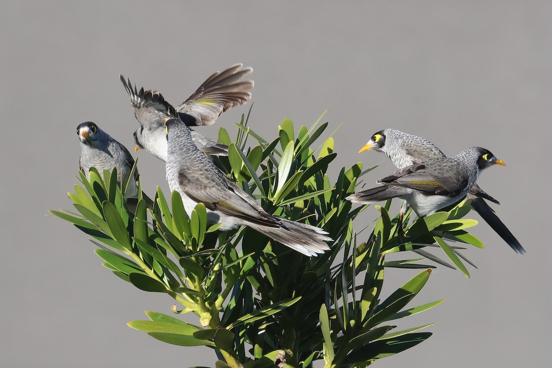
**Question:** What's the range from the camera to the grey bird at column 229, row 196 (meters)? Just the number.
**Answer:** 0.865

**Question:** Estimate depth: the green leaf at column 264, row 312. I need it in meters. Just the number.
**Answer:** 0.844

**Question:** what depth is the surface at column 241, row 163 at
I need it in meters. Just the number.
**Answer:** 0.923

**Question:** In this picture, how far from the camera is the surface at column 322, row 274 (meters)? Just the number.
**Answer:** 0.904

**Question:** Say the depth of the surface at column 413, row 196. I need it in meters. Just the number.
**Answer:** 0.938

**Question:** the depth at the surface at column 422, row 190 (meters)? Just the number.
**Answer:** 0.934

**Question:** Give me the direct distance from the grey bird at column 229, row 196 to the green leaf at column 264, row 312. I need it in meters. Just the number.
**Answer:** 0.131

